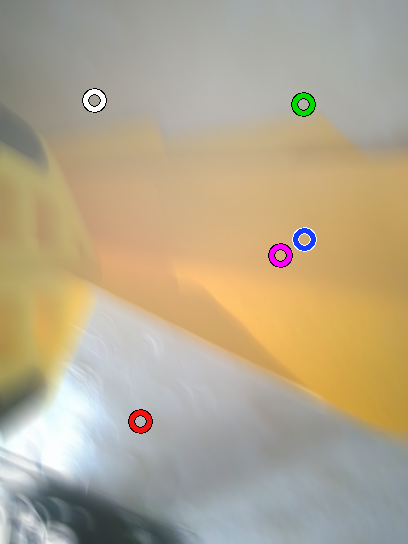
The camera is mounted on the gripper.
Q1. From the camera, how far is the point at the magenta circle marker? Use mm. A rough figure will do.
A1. 101 millimeters or so.

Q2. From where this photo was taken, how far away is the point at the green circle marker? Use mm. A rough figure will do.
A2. 77 millimeters or so.

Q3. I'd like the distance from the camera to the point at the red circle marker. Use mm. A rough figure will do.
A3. It's 181 millimeters away.

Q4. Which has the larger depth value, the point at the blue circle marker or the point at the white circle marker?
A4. The point at the blue circle marker, it's more distant.

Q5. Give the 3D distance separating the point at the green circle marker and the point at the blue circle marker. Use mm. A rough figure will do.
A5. They're about 37 millimeters apart.

